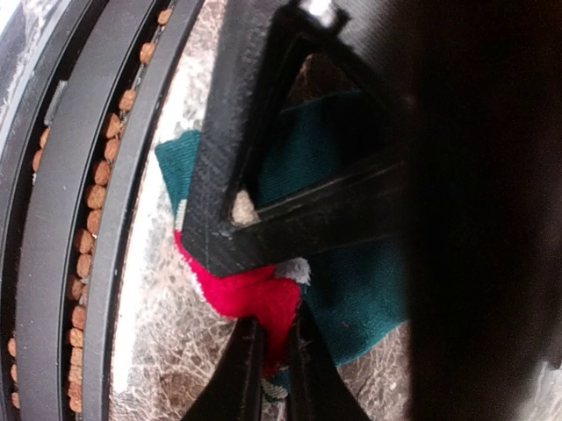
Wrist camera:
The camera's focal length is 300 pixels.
Could you estimate how far the patterned sock near (249, 297) is from the camera? I need it in centimeters.
=> about 7.5 cm
Could you estimate how far the socks near (360, 308) is from the camera? I need it in centimeters.
=> about 9.4 cm
Could you estimate how far the black rail near (57, 225) is from the camera? I need it in centimeters.
=> about 8.3 cm
Could you estimate how far the spot at pixel (356, 304) is from the camera? I need it in centimeters.
=> about 9.4 cm
Could you estimate how far the spot at pixel (42, 262) is from the camera? I need it in centimeters.
=> about 8.1 cm
Could you estimate how far the spot at pixel (408, 52) is from the camera? I need it in centimeters.
=> about 3.6 cm
I'd like the distance from the camera to the spot at pixel (166, 31). I need it in centimeters.
=> about 9.4 cm
